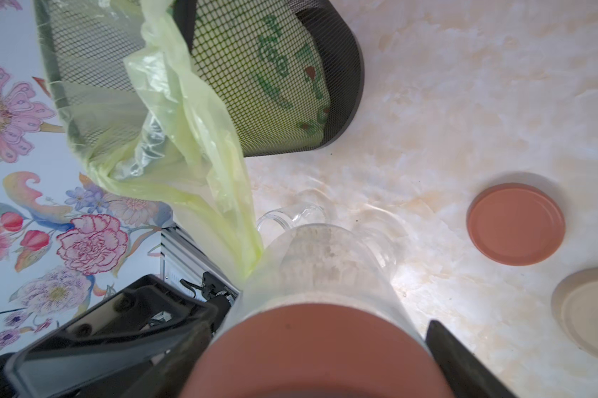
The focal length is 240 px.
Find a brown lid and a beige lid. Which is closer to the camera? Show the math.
Brown lid: pixel (515, 218), depth ≈ 25.2 cm
Beige lid: pixel (593, 306), depth ≈ 22.8 cm
Depths: 22.8 < 25.2
Answer: beige lid
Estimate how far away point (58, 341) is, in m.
0.116
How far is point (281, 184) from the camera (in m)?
0.436
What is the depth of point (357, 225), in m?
0.369
